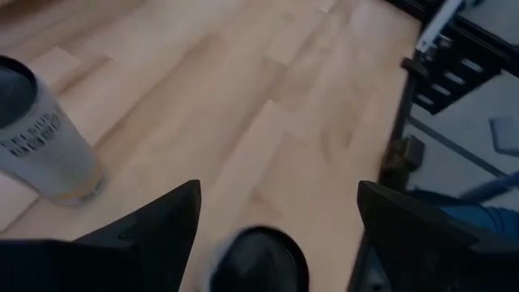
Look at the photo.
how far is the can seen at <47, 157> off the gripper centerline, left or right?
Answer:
left by 15.9 centimeters
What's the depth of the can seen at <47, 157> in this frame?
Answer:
18.1 centimeters
